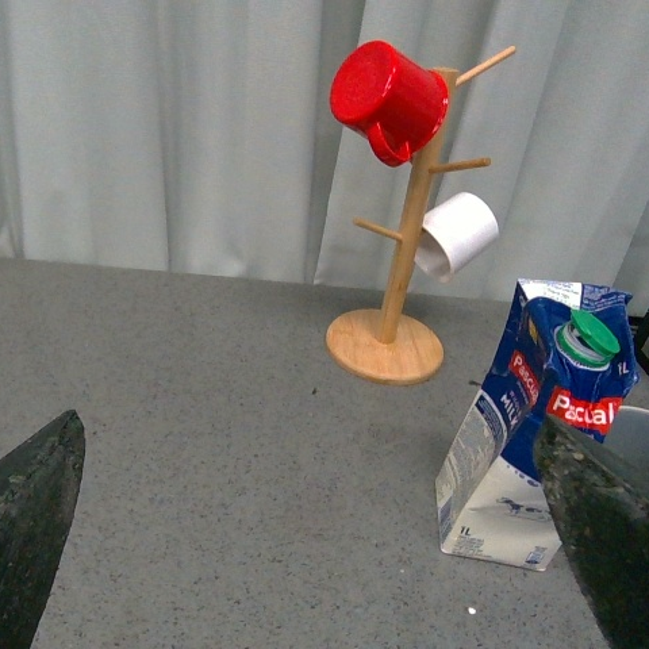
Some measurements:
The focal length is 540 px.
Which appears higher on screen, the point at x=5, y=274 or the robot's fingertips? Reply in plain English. In the frame, the point at x=5, y=274 appears higher than the robot's fingertips.
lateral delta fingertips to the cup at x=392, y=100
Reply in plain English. About 9.3 centimetres right.
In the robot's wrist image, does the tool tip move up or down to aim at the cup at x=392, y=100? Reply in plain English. In the picture, up.
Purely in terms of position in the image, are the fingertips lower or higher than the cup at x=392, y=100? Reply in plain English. The fingertips are lower in the image.
